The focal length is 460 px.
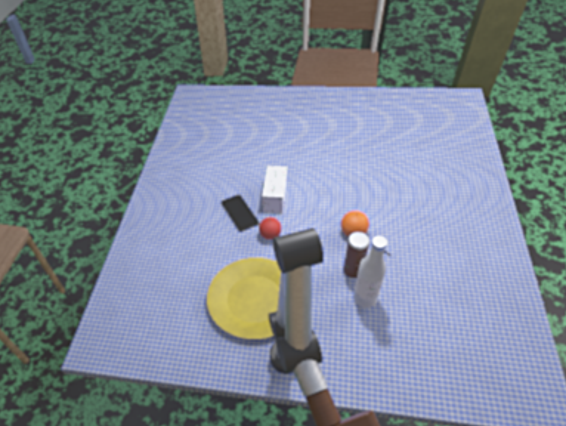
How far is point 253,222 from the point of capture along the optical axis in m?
1.390

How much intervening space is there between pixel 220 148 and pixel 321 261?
101.0 centimetres

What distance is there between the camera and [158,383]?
1.063 meters

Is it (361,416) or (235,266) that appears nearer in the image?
(361,416)

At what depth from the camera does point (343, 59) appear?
270.1cm

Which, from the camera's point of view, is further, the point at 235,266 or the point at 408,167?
the point at 408,167

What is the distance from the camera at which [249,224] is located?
1386mm

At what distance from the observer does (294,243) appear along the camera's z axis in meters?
0.696

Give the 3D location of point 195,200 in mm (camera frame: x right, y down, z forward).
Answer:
(-279, -40, 1465)

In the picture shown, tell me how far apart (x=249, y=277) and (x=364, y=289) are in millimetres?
309

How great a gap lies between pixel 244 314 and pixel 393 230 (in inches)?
19.86

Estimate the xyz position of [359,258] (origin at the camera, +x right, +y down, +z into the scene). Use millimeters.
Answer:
(190, 115, 1196)

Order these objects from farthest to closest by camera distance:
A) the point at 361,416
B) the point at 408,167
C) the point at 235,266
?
the point at 408,167
the point at 235,266
the point at 361,416

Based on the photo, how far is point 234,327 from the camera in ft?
3.752

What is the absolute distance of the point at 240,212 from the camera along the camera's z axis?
1.419 metres

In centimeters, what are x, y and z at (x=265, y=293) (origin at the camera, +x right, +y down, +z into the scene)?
(-4.8, 21.4, 122.5)

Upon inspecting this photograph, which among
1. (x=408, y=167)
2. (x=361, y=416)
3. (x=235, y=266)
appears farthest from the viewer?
(x=408, y=167)

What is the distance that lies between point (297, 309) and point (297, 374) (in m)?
0.116

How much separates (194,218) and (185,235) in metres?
0.074

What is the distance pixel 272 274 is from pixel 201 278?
0.196 metres

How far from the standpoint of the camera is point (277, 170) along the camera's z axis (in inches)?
57.00

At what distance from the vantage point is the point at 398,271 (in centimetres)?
128.3
